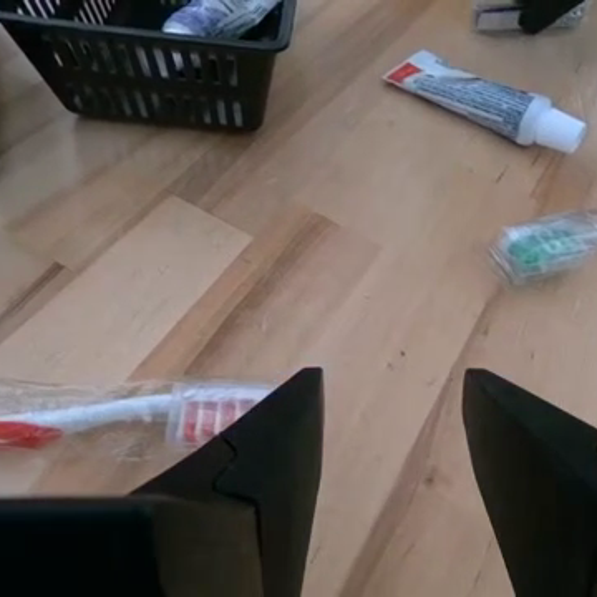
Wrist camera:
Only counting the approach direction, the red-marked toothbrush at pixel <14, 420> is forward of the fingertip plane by 3.7 centimeters.
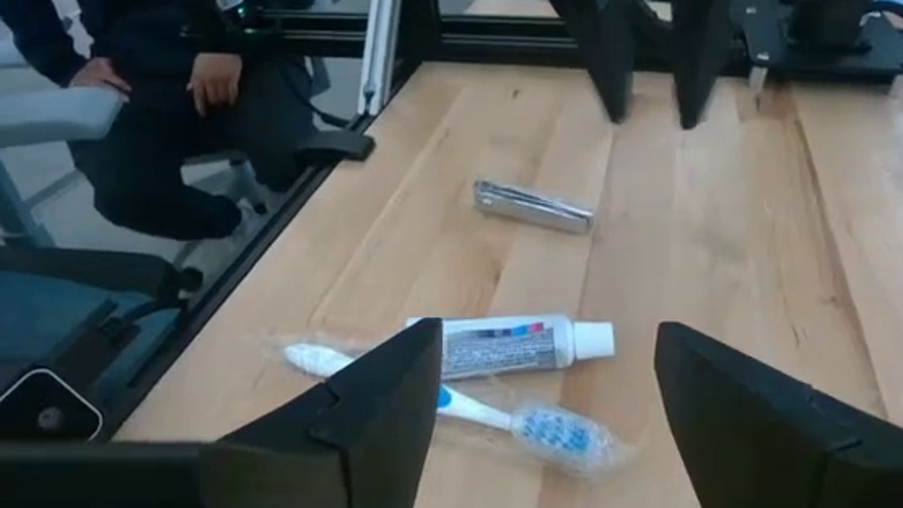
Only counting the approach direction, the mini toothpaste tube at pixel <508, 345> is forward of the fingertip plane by 11.8 centimeters.
